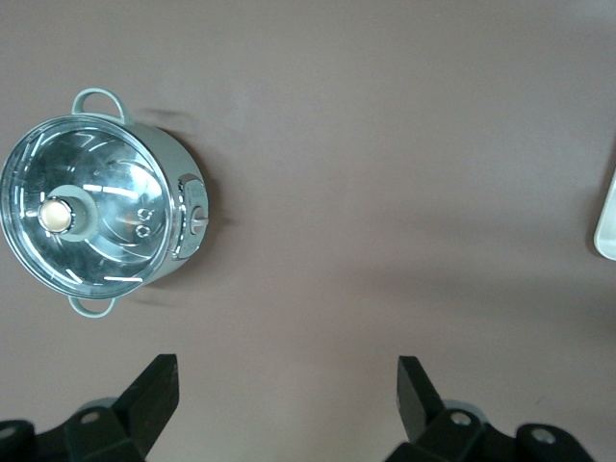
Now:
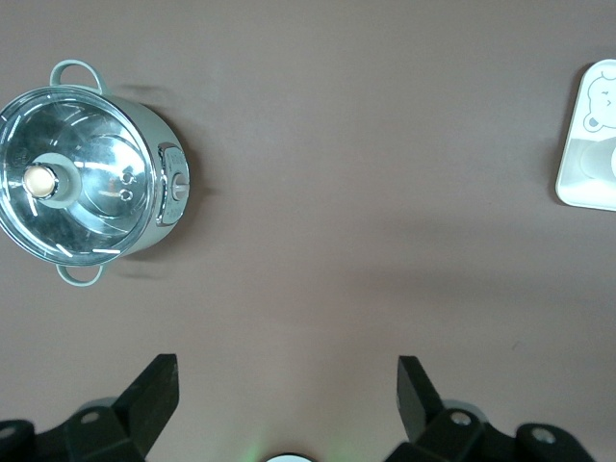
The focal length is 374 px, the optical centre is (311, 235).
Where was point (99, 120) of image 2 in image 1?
[119, 146]
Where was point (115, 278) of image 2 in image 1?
[128, 305]
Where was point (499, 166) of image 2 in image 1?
[533, 213]
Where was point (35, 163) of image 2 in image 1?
[51, 196]
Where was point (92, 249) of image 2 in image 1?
[106, 277]
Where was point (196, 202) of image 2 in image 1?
[214, 232]
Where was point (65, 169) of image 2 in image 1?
[82, 202]
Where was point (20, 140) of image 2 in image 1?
[38, 168]
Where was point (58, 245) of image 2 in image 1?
[71, 274]
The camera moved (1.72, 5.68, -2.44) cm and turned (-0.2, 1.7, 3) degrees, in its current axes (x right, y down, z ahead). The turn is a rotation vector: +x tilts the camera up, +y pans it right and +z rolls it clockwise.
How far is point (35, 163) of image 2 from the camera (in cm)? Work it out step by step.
In image 1: (51, 196)
Lens distortion: small
With the camera's turn undone = (51, 196) rotated by (0.2, -1.7, -3) degrees = (32, 208)
Parallax in y = 208 - 163 = 45 px
Pixels from centre = 208 - 235 = -27 px
Depth = (focal length * move down - pixels from centre * move ahead) / parallax = (374 * 5.68 - (-27) * (-2.44)) / 45 = (2124.32 - 65.88) / 45 = 2058.44 / 45 = 45.7 cm
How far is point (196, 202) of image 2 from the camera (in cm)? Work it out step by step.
In image 1: (214, 232)
Lens distortion: small
With the camera's turn undone = (214, 232) rotated by (0.2, -1.7, -3) degrees = (202, 236)
Parallax in y = 236 - 202 = 34 px
Pixels from centre = 236 - 235 = 1 px
Depth = (focal length * move down - pixels from centre * move ahead) / parallax = (374 * 5.68 - 1 * (-2.44)) / 34 = (2124.32 - (-2.44)) / 34 = 2126.76 / 34 = 62.6 cm
